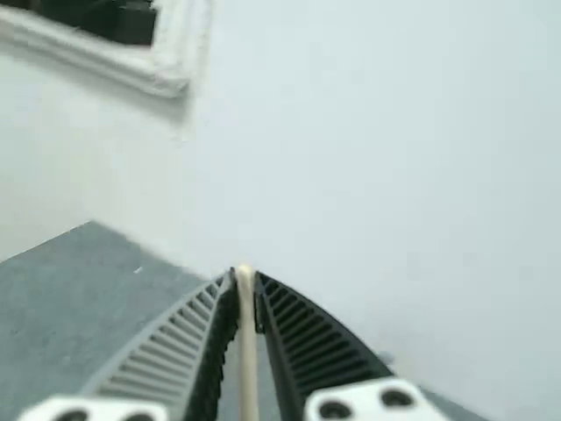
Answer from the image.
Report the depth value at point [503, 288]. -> Approximately 46.2 cm.
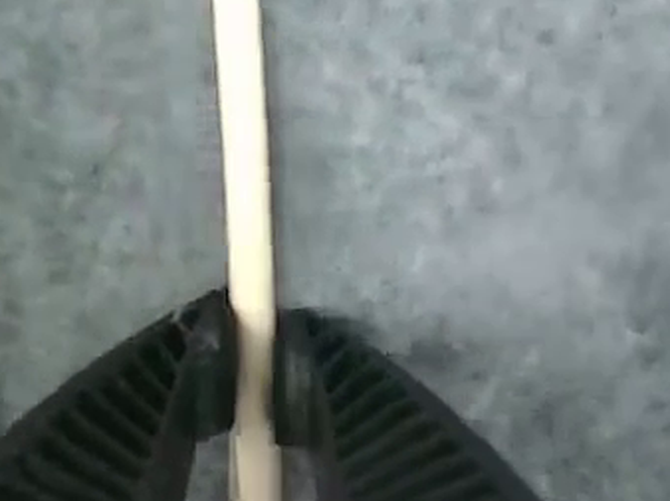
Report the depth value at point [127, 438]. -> Approximately 10.0 cm.
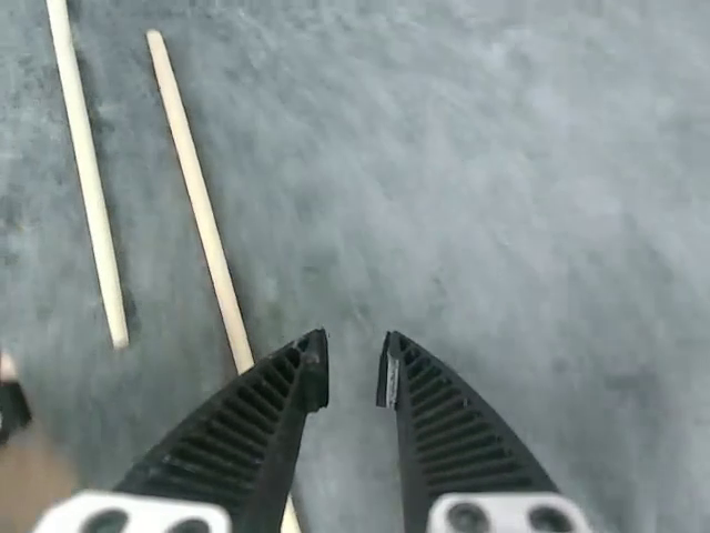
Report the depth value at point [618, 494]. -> Approximately 16.1 cm.
